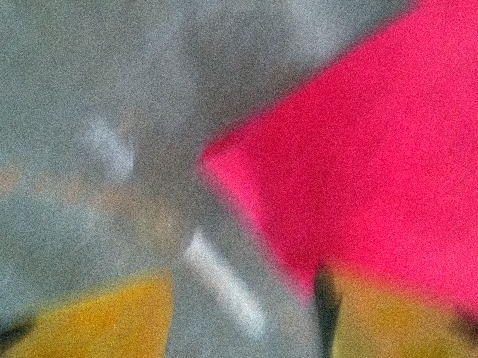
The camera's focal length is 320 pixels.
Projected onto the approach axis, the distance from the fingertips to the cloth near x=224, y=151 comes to 0.6 in.
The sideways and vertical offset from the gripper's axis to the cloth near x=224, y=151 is 0.2 in left and 1.4 in up.
